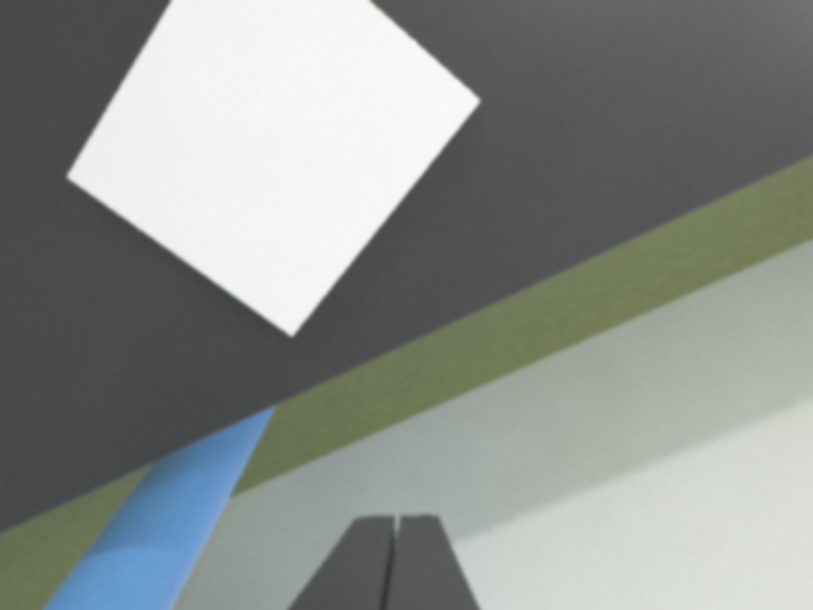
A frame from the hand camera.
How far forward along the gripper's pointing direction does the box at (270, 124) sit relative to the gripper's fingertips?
30 centimetres
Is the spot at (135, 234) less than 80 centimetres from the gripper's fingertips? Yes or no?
yes
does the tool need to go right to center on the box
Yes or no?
no
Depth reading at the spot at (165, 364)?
45 centimetres
